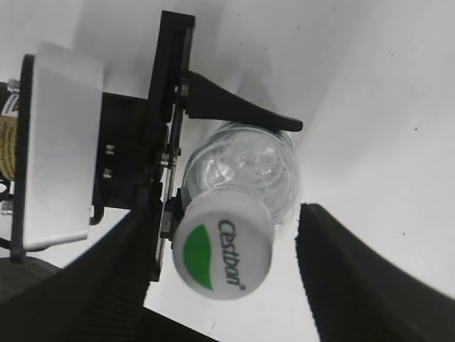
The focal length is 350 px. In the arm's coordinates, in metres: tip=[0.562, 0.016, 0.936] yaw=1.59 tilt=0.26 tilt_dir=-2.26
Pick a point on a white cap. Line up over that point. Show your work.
White cap: at (223, 239)
Going straight down, the gripper lands at: (226, 231)
Offset right in the picture ≈ 0.002 m
Offset up in the picture ≈ 0.007 m (measured parallel to the ground, though from here the point appears below the landing spot)
Picture right, in the arm's axes = (cos(yaw), sin(yaw)) = (cos(1.59), sin(1.59)) = (-0.019, 1.000)
Picture up, in the arm's axes = (-sin(yaw), cos(yaw)) = (-1.000, -0.019)
Move = offset right · picture right + offset up · picture up = 0.002 · (-0.019, 1.000) + 0.007 · (-1.000, -0.019) = (-0.007, 0.002) m
Target = tip + move = (0.562, 0.016) + (-0.007, 0.002) = (0.555, 0.018) m
Length of the move = √((-0.007)² + 0.002²) = 0.007 m
Lined up already (within 0.02 m)? 0.007 < 0.02, so yes
